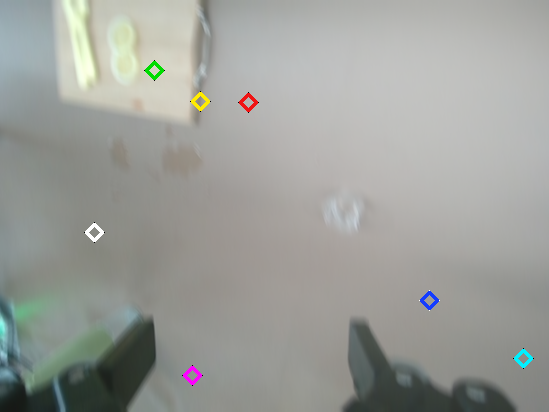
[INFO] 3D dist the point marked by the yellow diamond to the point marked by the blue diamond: 48 centimetres
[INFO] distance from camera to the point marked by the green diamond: 57 centimetres
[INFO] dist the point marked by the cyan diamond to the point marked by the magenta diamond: 62 centimetres
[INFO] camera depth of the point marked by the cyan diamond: 46 centimetres
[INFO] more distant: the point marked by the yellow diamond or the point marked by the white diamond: The point marked by the white diamond
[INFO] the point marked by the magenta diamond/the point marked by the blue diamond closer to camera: The point marked by the blue diamond
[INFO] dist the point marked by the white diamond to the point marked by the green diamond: 41 centimetres
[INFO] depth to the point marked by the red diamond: 53 centimetres
